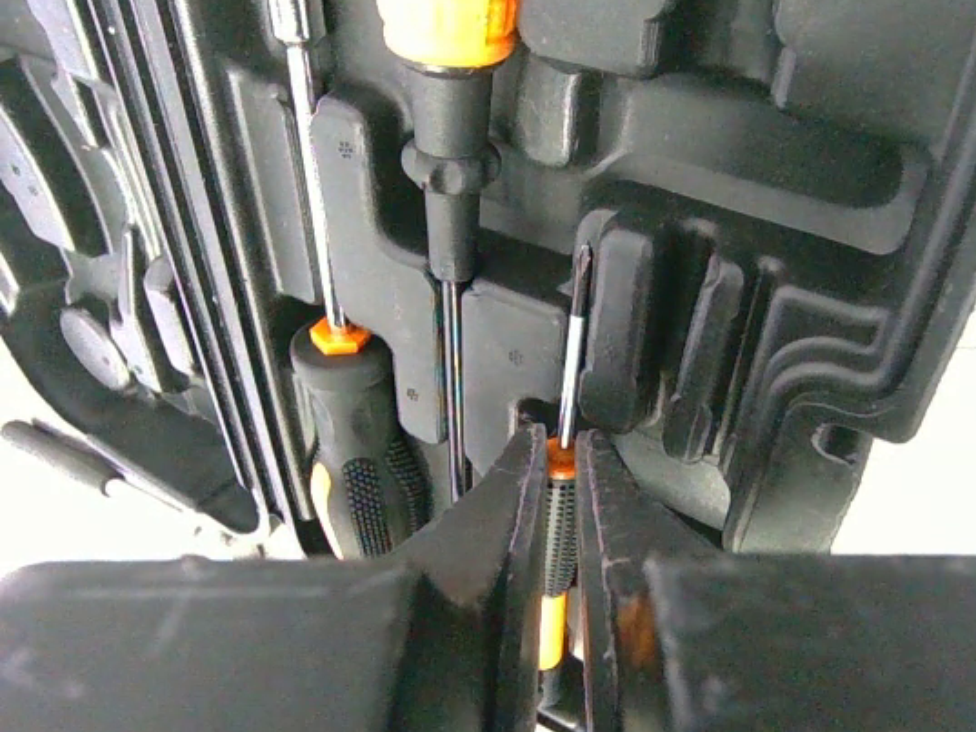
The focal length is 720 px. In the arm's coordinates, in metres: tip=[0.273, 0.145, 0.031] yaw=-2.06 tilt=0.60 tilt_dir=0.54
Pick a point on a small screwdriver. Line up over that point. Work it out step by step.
Small screwdriver: pixel (567, 420)
Where the gripper would land: (561, 442)
Offset right in the image ≈ 0.003 m
Offset up in the image ≈ 0.009 m
Image right, in the arm's axes = (cos(yaw), sin(yaw)) = (cos(-2.06), sin(-2.06)) = (-0.470, -0.883)
Image up, in the arm's axes = (-sin(yaw), cos(yaw)) = (0.883, -0.470)
Move = offset right × image right + offset up × image up = 0.003 × (-0.470, -0.883) + 0.009 × (0.883, -0.470) = (0.007, -0.007) m
Goal = tip + move = (0.273, 0.145) + (0.007, -0.007) = (0.280, 0.138) m
Length of the move = √(0.007² + (-0.007)²) = 0.010 m
Lined up already (within 0.02 m)? 0.010 < 0.02, so yes
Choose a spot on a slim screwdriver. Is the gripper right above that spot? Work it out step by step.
Slim screwdriver: pixel (369, 493)
Where the gripper would land: (561, 442)
Offset right in the image ≈ -0.055 m
Offset up in the image ≈ -0.036 m
Image right, in the arm's axes = (cos(yaw), sin(yaw)) = (cos(-2.06), sin(-2.06)) = (-0.470, -0.883)
Image up, in the arm's axes = (-sin(yaw), cos(yaw)) = (0.883, -0.470)
Move = offset right × image right + offset up × image up = -0.055 × (-0.470, -0.883) + (-0.036) × (0.883, -0.470) = (-0.006, 0.065) m
Goal = tip + move = (0.273, 0.145) + (-0.006, 0.065) = (0.267, 0.210) m
Length of the move = √((-0.006)² + 0.065²) = 0.065 m
Lined up (within 0.02 m)? 0.065 ≥ 0.02, so no
